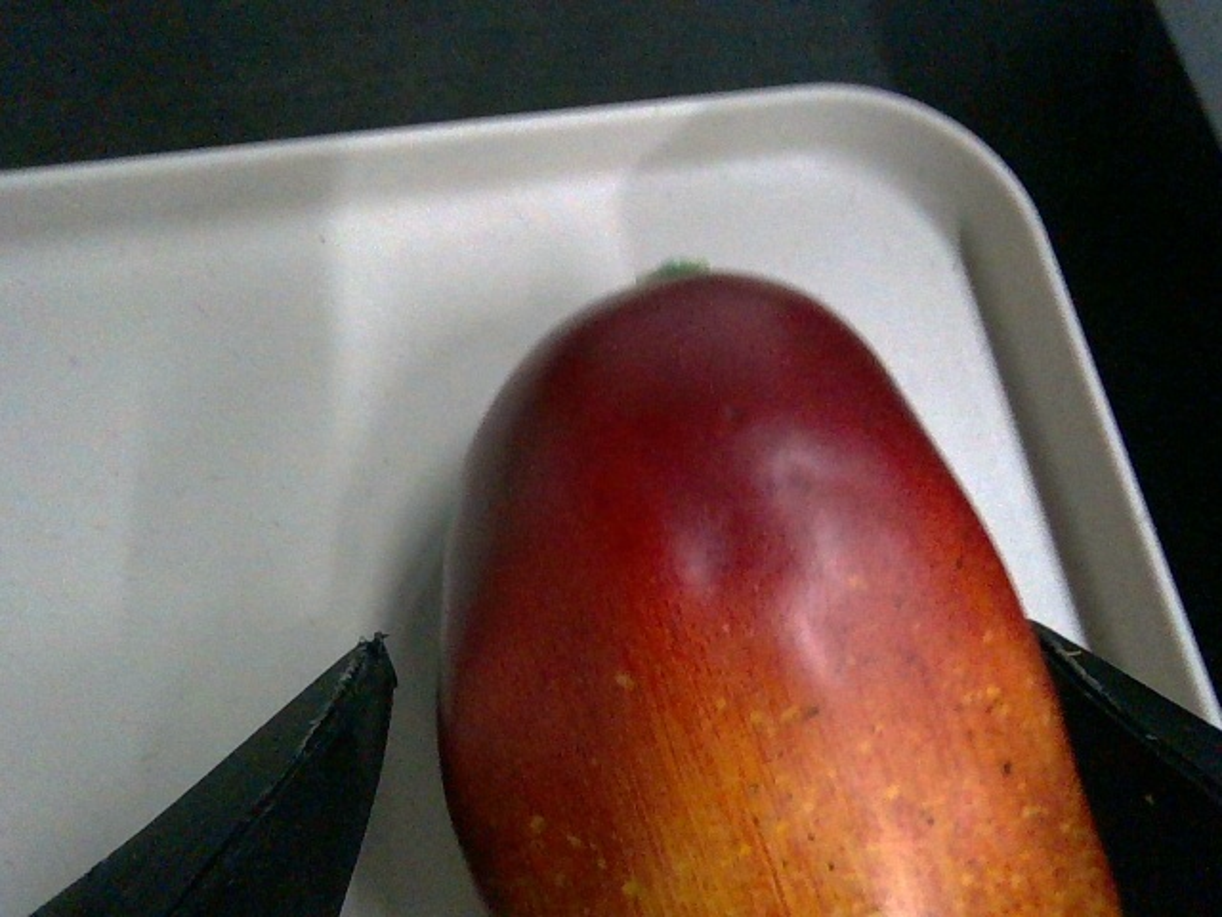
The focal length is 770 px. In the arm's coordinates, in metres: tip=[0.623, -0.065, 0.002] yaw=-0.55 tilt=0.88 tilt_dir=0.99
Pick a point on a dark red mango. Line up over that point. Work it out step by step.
Dark red mango: at (764, 633)
Spot straight below the gripper: (697, 646)
Gap right in the picture ≈ 0.001 m
Gap up in the picture ≈ -0.003 m
Picture right, in the arm's axes = (cos(yaw), sin(yaw)) = (cos(-0.55), sin(-0.55)) = (0.853, -0.523)
Picture up, in the arm's axes = (-sin(yaw), cos(yaw)) = (0.523, 0.853)
Move = gap right · picture right + gap up · picture up = 0.001 · (0.853, -0.523) + (-0.003) · (0.523, 0.853) = (-0.001, -0.003) m
Target = tip + move = (0.623, -0.065) + (-0.001, -0.003) = (0.622, -0.068) m
Distance to move = √((-0.001)² + (-0.003)²) = 0.003 m
Lined up before moving (within 0.02 m)? 0.003 < 0.02, so yes
